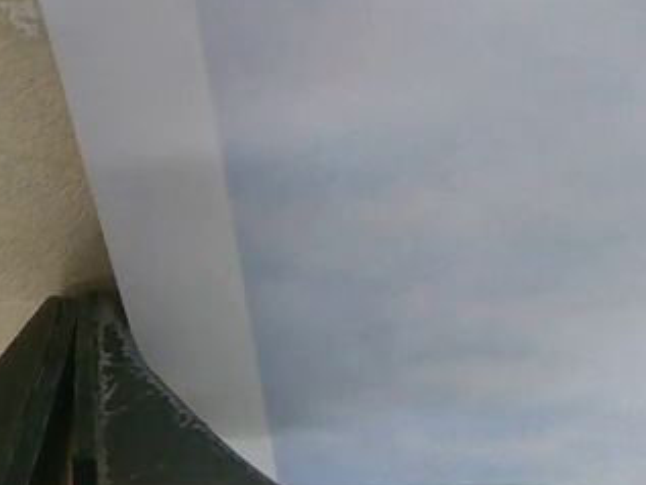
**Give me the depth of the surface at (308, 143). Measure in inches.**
~5.2 in

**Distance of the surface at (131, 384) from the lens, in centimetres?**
~10.0 cm

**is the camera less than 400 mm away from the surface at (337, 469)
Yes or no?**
Yes

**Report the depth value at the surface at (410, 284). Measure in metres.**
~0.147 m

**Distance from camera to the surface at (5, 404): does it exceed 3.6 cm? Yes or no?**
Yes

